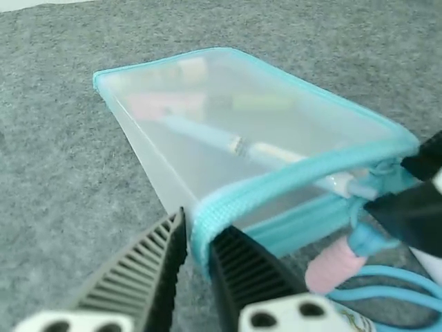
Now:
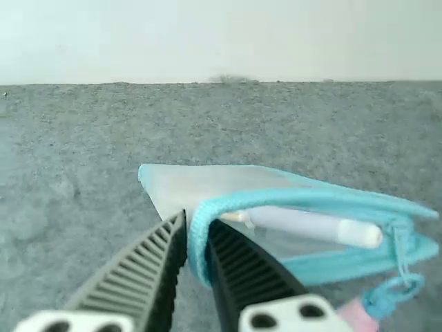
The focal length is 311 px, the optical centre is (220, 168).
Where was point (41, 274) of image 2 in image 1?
out of view
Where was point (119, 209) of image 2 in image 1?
[55, 148]
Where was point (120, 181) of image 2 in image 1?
[53, 116]
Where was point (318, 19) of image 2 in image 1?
out of view
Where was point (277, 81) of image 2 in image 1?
out of view
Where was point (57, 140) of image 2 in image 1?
out of view
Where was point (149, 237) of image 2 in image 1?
on the gripper
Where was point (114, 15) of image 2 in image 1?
out of view
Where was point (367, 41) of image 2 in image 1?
out of view
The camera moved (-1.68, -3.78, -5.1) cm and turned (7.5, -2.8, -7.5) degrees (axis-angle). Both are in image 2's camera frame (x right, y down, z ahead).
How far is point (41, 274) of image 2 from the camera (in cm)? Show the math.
Match in image 1: out of view, so can't triangulate
Depth ≈ 25.4 cm
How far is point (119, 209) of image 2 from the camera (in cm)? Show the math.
Match in image 1: (55, 148)
Lens distortion: small
Without the rotation = (55, 148) rotated by (-7.5, 2.8, 7.5) degrees = (76, 169)
Shift in x = 76 - 119 = -43 px
Pixels from centre = 76 - 220 = -144 px
Depth = (focal length * move right - pixels from centre * move ahead) / shift = (311 * (-1.68) - (-144) * (-5.1)) / (-43) = (-522.48 - 734.4) / (-43) = -1256.88 / (-43) = 29.2 cm
